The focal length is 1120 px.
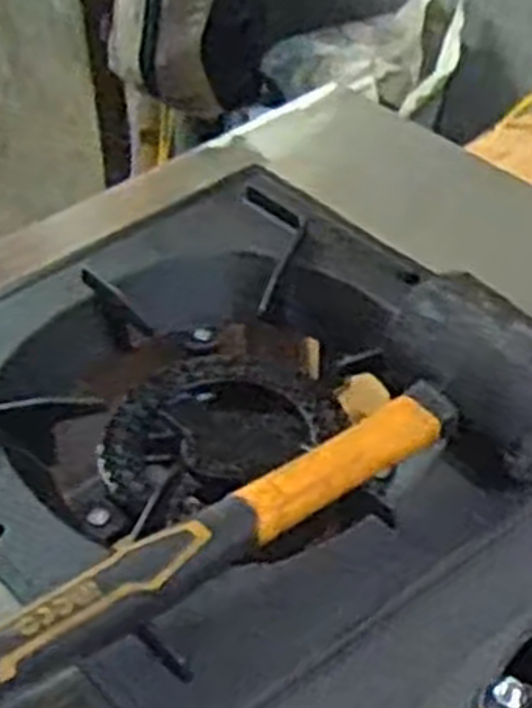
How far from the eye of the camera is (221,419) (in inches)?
24.27

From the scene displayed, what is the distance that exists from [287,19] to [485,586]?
4.077ft

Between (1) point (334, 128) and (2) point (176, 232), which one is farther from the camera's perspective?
(1) point (334, 128)

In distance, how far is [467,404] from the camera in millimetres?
500

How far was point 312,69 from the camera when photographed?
1557 millimetres

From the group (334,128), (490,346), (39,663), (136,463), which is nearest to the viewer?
(39,663)

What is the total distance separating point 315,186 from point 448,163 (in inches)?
3.31

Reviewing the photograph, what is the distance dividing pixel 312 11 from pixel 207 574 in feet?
4.072

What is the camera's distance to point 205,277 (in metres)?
0.647

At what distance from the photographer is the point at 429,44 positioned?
1434mm

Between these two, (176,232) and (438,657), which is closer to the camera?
(438,657)

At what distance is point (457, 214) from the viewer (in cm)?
70.3

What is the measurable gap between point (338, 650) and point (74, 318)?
10.40 inches

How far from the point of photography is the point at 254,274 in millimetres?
651

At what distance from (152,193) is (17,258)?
0.336 ft

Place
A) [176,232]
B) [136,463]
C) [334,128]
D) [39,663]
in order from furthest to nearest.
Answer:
[334,128] → [176,232] → [136,463] → [39,663]

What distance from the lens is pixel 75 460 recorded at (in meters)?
0.594

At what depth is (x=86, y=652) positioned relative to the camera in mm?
439

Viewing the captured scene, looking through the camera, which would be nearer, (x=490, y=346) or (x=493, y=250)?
(x=490, y=346)

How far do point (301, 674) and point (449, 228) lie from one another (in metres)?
0.352

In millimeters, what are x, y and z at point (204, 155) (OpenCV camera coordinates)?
(-39, -125, 738)

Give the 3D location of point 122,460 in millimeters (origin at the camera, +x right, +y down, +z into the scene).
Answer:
(-75, 56, 589)

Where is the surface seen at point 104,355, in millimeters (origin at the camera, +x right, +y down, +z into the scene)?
(-90, 2, 629)
